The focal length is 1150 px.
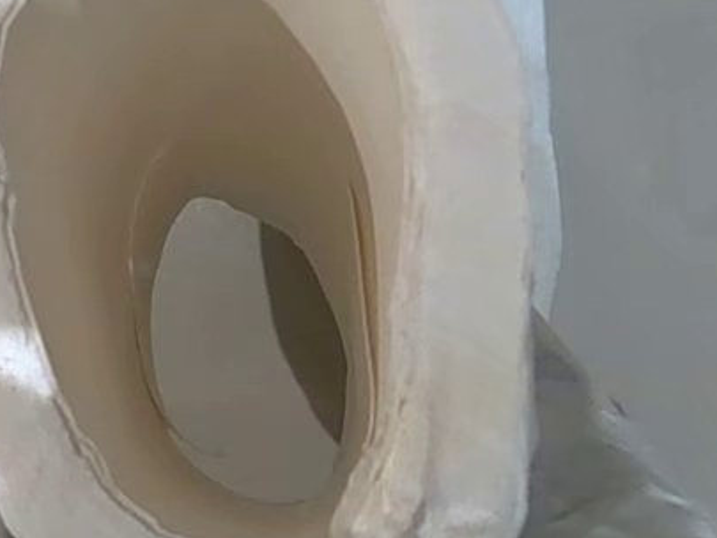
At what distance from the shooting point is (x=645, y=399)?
206 millimetres

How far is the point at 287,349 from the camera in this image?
22.7cm

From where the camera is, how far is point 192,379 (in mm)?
232

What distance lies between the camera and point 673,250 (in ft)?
0.662

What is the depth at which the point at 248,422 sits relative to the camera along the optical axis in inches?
9.08

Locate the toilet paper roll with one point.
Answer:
(209, 234)
